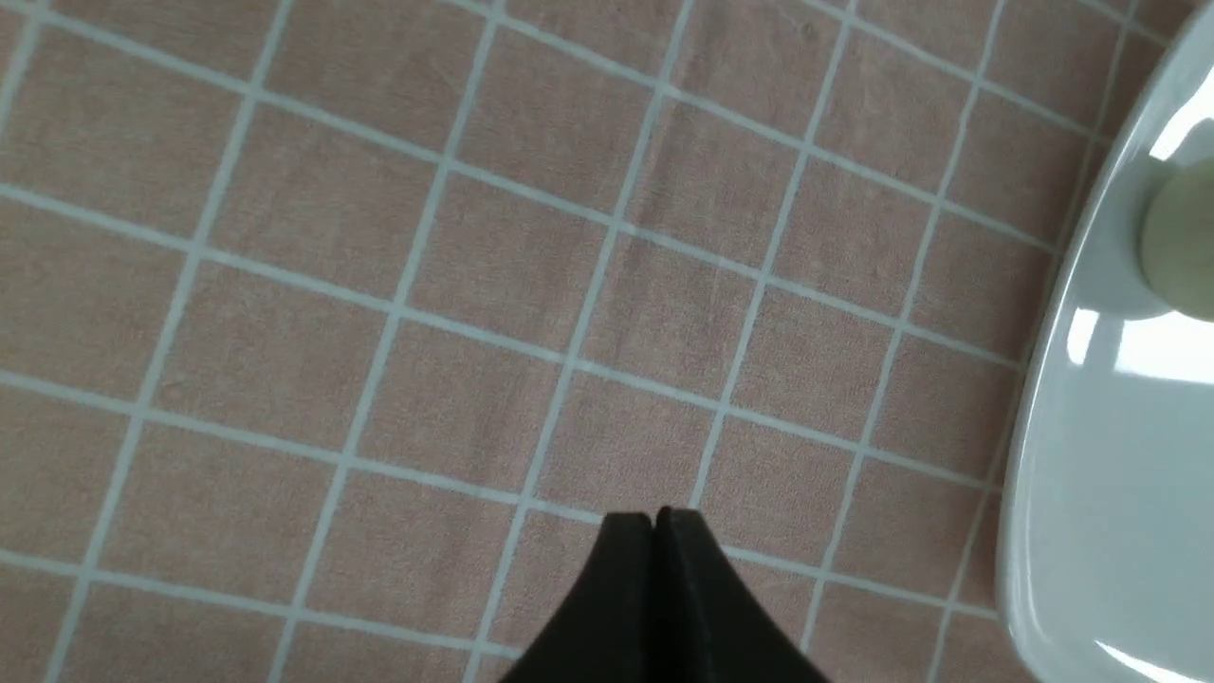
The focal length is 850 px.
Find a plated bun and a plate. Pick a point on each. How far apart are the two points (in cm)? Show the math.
Plated bun: pixel (1181, 252), depth ~ 25.9 cm
Plate: pixel (1099, 493), depth ~ 28.0 cm
Offset in the image plane ~ 7.7 cm
Depth offset = 28.0 - 25.9 = 2.1 cm
Total distance = sqrt(offset in the image plane**2 + depth offset**2) = sqrt(7.7**2 + 2.1**2) = 8.0 cm
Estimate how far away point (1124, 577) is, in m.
0.285
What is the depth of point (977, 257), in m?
0.269
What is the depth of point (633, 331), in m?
0.237
